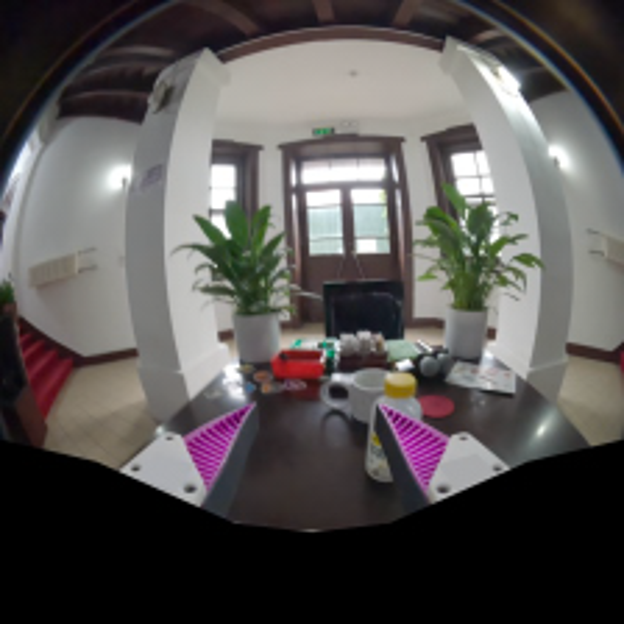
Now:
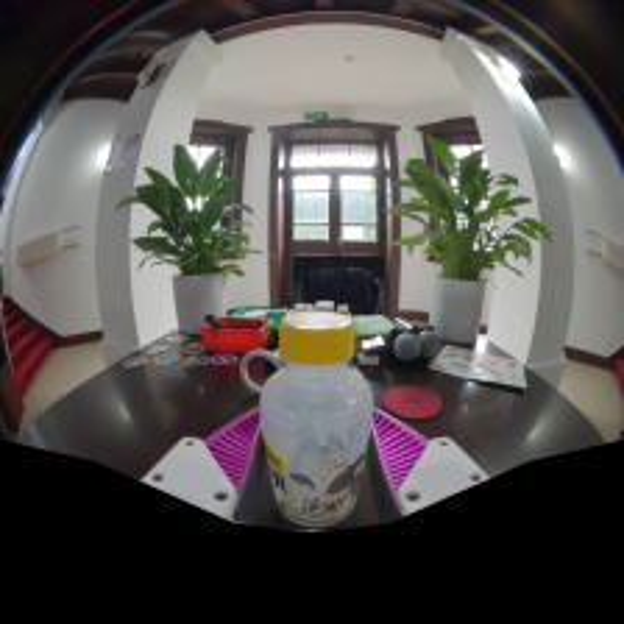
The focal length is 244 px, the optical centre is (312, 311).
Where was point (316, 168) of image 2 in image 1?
[327, 183]
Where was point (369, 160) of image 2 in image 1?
[377, 172]
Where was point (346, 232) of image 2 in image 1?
[360, 245]
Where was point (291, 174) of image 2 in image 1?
[303, 190]
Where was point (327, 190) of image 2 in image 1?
[339, 204]
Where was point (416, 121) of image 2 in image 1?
[421, 131]
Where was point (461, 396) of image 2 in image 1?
[469, 401]
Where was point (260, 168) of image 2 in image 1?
[273, 186]
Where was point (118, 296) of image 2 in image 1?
[156, 323]
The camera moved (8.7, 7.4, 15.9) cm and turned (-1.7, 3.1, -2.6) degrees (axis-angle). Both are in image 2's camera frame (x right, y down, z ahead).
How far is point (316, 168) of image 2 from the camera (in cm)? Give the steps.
Same point in image 1: (327, 183)
Lens distortion: too large to triangulate
Estimated depth ≈ 337.1 cm
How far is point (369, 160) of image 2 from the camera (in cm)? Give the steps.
Same point in image 1: (377, 172)
Lens distortion: too large to triangulate
Estimated depth ≈ 326.0 cm
